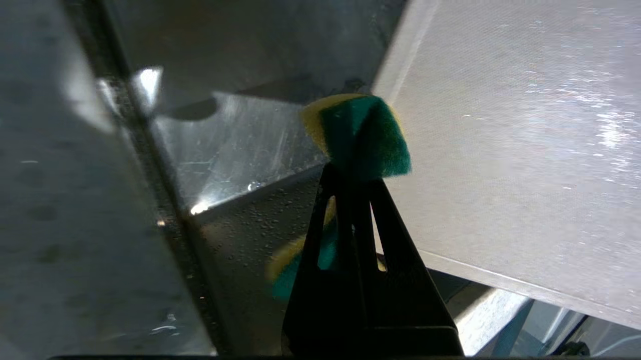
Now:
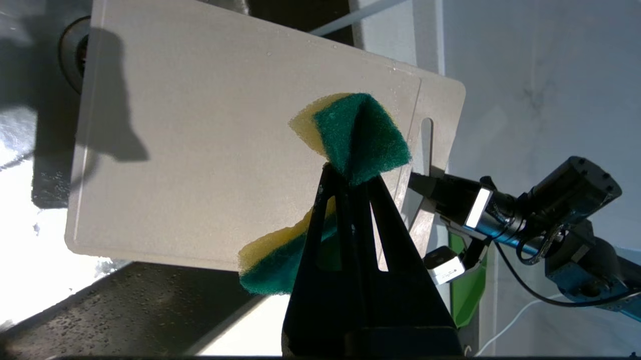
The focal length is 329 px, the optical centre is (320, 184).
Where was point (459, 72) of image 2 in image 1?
out of view
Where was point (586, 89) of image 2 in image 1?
out of view
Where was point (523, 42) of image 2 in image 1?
out of view
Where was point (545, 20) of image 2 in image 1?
out of view
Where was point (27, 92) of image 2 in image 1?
out of view
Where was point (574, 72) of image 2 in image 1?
out of view
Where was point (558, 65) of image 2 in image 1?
out of view
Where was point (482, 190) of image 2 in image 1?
out of view
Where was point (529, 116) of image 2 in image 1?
out of view
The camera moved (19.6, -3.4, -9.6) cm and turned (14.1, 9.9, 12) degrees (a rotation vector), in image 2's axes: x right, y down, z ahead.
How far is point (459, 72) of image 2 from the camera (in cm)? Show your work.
Match in image 1: out of view, so can't triangulate
Depth by eye ≈ 66.3 cm
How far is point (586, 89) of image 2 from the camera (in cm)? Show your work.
Match in image 1: out of view, so can't triangulate
Depth by eye ≈ 56.6 cm
